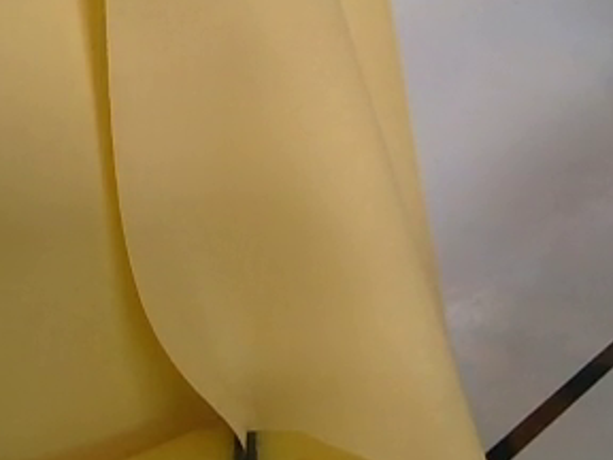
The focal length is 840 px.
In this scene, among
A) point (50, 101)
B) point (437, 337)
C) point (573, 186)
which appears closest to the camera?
point (50, 101)

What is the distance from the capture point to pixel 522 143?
128mm

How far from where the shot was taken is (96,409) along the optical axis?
87 mm

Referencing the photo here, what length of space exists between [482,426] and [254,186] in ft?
0.183

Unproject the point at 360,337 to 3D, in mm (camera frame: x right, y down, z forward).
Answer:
(6, 12, 101)

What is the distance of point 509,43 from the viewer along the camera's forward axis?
0.410 ft

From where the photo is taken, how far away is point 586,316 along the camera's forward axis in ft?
0.459

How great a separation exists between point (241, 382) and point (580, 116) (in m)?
0.074

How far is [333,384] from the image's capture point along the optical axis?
0.100m

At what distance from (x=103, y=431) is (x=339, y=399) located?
28 mm

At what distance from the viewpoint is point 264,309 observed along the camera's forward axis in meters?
0.095

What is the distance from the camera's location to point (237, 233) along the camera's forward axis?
9.2 centimetres

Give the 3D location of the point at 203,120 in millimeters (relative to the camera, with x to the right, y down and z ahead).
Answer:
(-11, -12, 89)

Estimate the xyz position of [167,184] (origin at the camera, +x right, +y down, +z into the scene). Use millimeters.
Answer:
(-15, -5, 88)

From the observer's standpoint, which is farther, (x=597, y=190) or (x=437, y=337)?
(x=597, y=190)

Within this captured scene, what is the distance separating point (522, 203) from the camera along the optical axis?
0.128 meters

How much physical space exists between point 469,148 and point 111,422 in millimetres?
63

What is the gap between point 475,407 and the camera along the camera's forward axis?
0.408 feet

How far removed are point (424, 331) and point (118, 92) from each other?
0.159ft

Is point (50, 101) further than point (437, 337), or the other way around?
point (437, 337)

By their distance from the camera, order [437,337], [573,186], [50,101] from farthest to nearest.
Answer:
[573,186] → [437,337] → [50,101]
